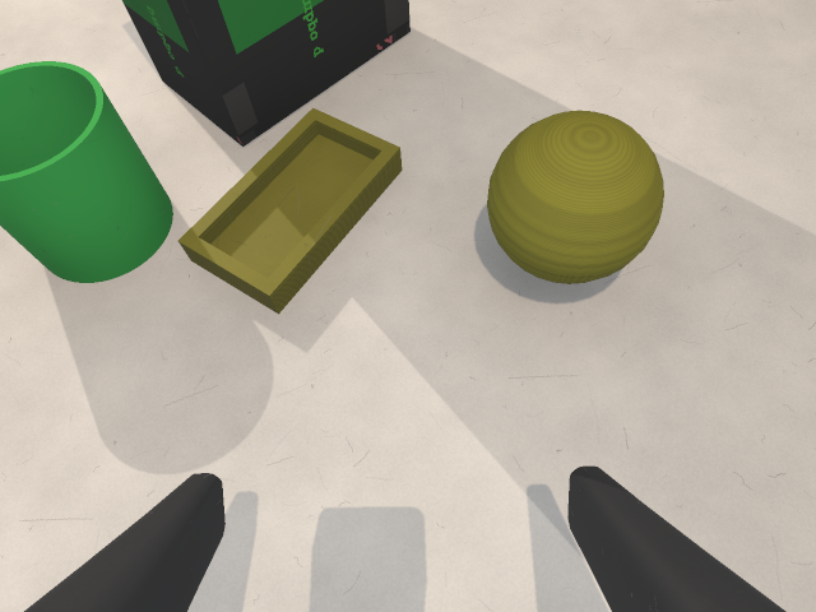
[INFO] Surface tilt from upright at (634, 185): 52°
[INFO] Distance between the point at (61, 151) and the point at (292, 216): 9.5 cm
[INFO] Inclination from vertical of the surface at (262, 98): 0°
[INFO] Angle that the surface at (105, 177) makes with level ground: 90°
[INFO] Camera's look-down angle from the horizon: 60°
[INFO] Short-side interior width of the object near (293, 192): 3.4 cm
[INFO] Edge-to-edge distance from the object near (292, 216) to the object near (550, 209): 4.6 cm
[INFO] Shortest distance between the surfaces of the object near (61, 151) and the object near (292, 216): 1.5 cm
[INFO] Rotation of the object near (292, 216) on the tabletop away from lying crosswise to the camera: 56°
